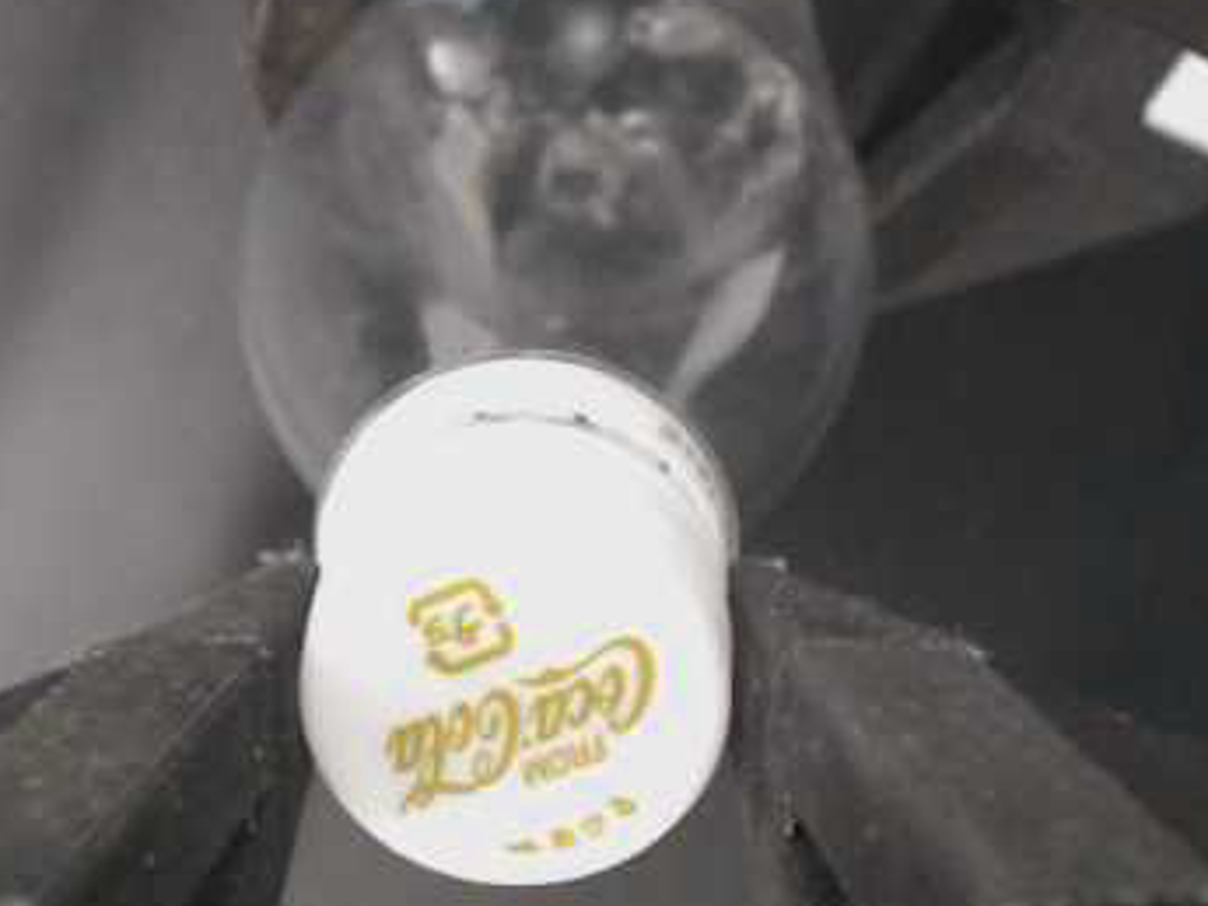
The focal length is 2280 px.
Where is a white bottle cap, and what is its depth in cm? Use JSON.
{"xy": [512, 659], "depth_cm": 14.8}
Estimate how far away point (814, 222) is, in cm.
20.8
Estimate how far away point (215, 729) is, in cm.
12.3
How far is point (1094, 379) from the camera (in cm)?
35.2
